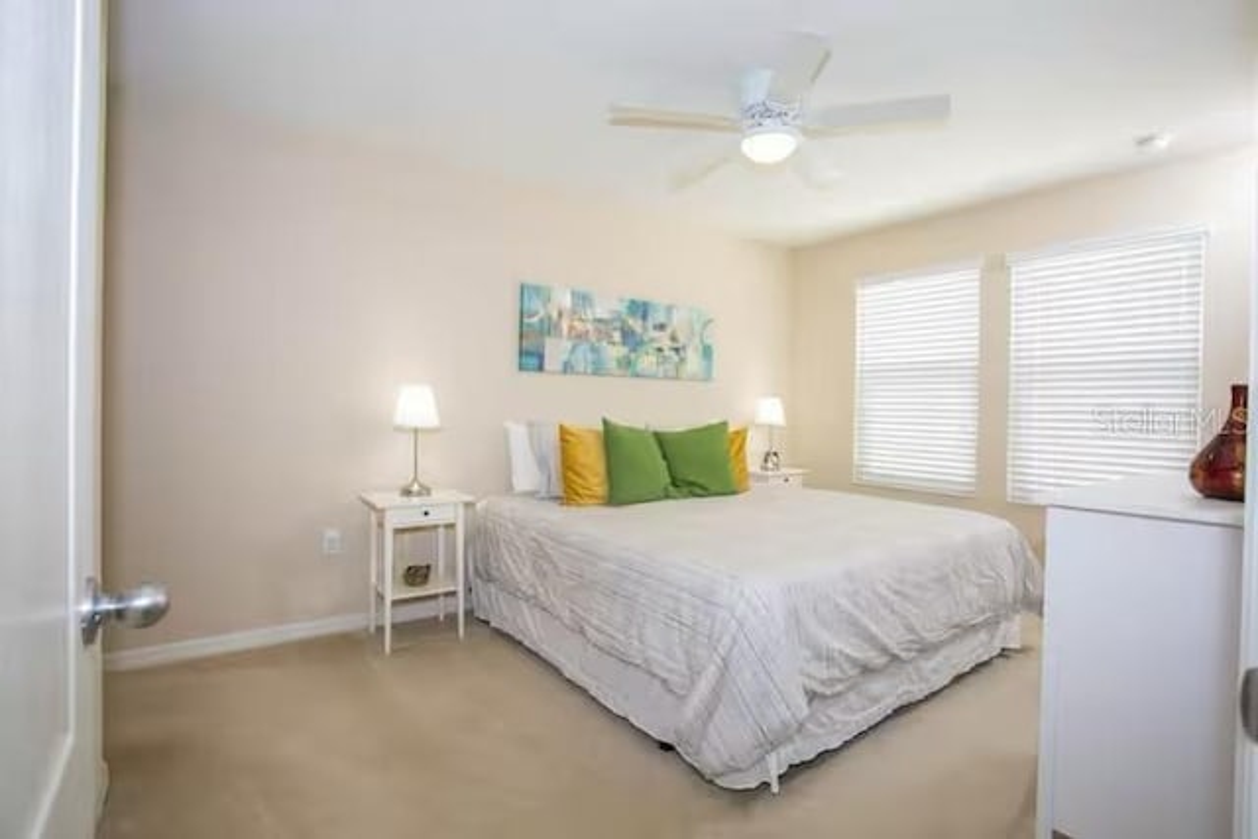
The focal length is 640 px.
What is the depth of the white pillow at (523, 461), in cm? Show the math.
Edges: (519, 421), (527, 494)
True size ~ 41.2 cm
Apparent size = sqrt((527 - 519)**2 + (494 - 421)**2) = 73 px
Distance from the camera = focal length * true size / apparent size = 640 * 41.2 / 73 = 361.2 cm
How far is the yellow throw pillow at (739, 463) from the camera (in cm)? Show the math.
Edges: (738, 427), (739, 493)
True size ~ 40.1 cm
Apparent size = sqrt((739 - 738)**2 + (493 - 427)**2) = 66 px
Distance from the camera = focal length * true size / apparent size = 640 * 40.1 / 66 = 388.8 cm
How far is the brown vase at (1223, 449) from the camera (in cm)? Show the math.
Edges: (1232, 384), (1228, 501)
True size ~ 23.8 cm
Apparent size = sqrt((1232 - 1228)**2 + (501 - 384)**2) = 117 px
Distance from the camera = focal length * true size / apparent size = 640 * 23.8 / 117 = 130.2 cm
